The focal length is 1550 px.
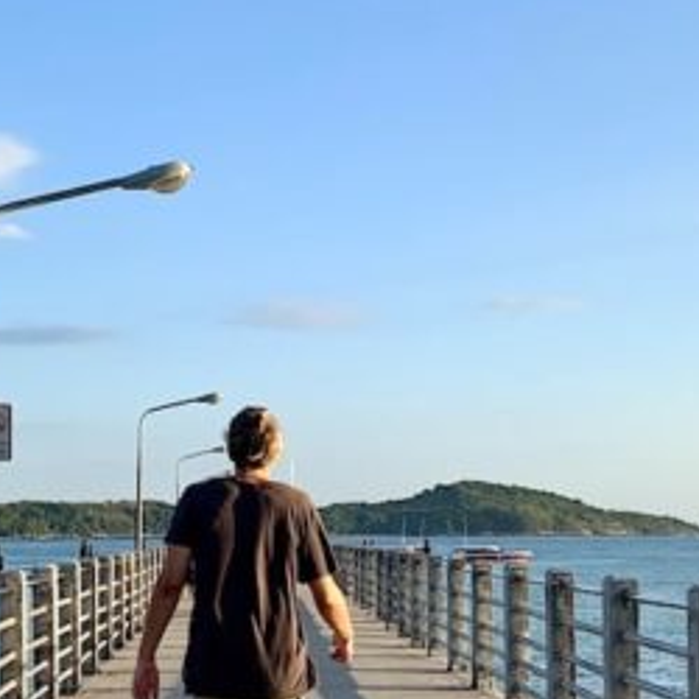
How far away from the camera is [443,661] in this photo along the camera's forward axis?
61.7 ft

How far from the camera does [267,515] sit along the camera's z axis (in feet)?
17.5

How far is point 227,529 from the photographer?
531 centimetres

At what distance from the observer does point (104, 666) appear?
59.6 feet

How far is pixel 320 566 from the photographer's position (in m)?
5.45

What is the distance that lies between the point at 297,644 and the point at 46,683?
319 inches

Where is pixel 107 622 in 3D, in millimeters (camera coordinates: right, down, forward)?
(-3112, 3513, 19689)

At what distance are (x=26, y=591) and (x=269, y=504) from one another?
20.0 ft

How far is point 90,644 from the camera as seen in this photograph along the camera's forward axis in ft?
58.3

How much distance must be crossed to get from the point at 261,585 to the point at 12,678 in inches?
253

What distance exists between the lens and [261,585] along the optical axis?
528 cm

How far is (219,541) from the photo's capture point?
17.4 feet

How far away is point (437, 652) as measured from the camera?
65.4ft

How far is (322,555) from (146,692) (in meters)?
0.81

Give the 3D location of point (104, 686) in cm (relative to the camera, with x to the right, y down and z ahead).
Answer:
(-253, 349, 1577)

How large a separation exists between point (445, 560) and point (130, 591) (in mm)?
6433

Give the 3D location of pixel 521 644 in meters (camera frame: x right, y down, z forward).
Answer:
(1.49, 2.56, 13.32)
